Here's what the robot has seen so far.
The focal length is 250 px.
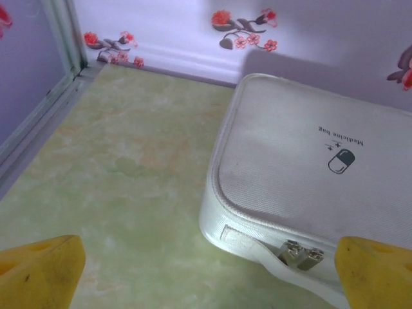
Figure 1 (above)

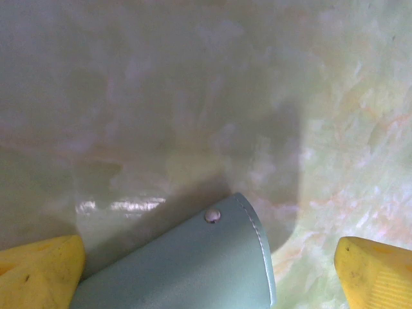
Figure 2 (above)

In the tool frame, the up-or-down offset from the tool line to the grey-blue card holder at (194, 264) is 0.007 metres down.
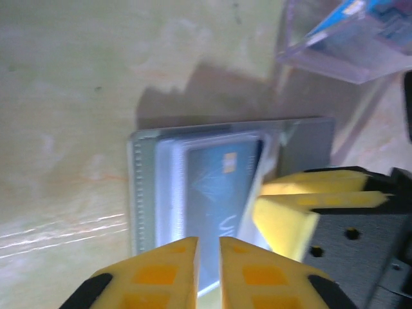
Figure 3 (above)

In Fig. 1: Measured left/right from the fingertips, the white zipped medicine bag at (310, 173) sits 0.096 metres to the right.
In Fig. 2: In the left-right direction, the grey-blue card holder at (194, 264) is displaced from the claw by 0.005 metres to the left.
